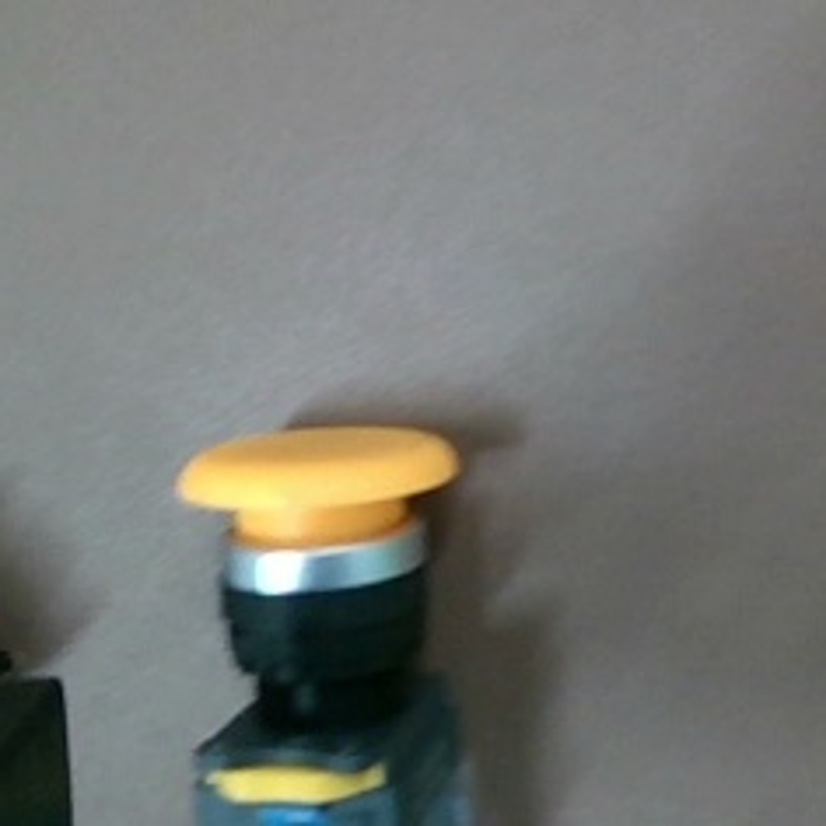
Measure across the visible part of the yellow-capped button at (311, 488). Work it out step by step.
Physical size ≈ 3.6 cm
Endpoints: (176, 488), (432, 488)
Size in pixels = 432 - 176 = 256 px
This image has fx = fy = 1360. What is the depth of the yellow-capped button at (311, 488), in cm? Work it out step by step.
Distance from the camera = focal length · physical size / size in pixels = 1360 · 3.6 / 256 = 19.1 cm
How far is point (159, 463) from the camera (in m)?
0.222
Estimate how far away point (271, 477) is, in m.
0.183
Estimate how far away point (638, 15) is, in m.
0.208
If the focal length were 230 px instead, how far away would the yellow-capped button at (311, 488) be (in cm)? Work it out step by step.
Distance from the camera = focal length · physical size / size in pixels = 230 · 3.6 / 256 = 3.2 cm
